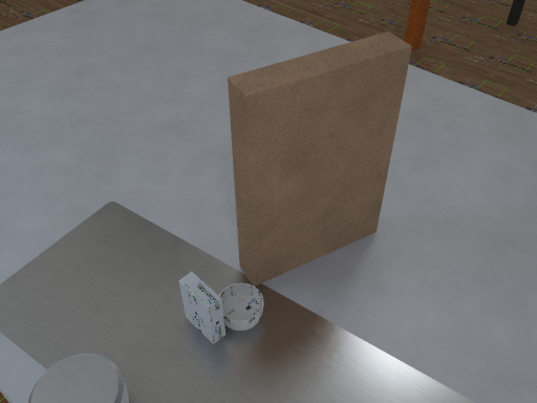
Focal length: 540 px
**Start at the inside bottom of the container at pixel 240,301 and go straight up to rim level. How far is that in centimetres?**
1.7 centimeters.

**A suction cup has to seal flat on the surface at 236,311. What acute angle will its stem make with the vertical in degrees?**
0°.

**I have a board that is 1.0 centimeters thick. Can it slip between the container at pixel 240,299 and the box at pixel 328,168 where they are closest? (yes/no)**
Yes.

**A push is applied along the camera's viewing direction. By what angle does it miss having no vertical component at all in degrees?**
43°.

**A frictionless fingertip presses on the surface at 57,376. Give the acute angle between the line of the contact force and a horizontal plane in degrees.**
90°.

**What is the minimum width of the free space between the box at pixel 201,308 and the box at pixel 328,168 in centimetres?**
6.4 centimeters.

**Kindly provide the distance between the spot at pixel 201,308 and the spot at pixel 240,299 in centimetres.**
7.4 centimeters.

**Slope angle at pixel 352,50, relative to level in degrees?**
0°.

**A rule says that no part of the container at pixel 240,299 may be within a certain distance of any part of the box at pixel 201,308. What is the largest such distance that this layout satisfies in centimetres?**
0.5 centimeters.

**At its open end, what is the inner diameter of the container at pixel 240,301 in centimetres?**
4.8 centimeters.

